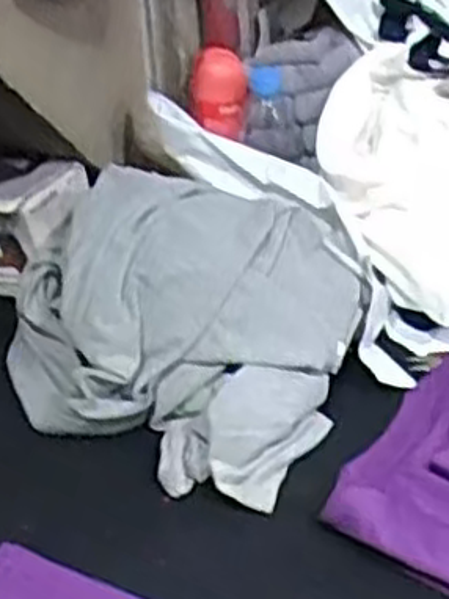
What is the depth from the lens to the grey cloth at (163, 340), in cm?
95.0
